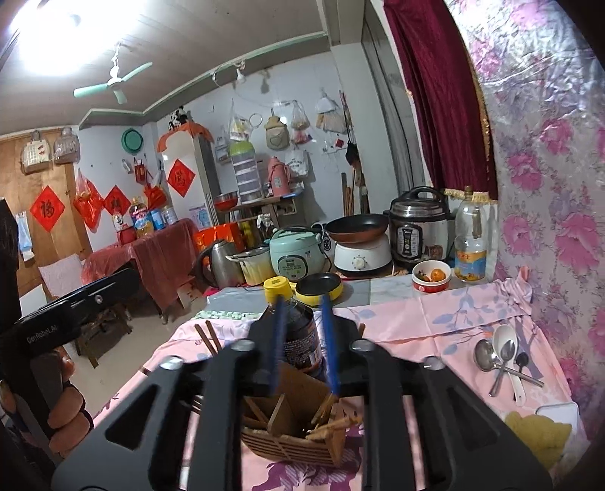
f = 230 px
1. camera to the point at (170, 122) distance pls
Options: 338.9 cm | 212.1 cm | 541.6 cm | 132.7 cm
212.1 cm
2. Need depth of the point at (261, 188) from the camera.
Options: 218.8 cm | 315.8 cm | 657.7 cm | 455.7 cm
218.8 cm
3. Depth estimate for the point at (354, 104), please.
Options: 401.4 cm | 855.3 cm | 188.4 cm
188.4 cm
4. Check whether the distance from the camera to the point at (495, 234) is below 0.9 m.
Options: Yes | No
Yes
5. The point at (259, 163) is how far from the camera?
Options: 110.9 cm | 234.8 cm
234.8 cm
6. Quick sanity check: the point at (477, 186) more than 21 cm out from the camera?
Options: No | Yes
Yes
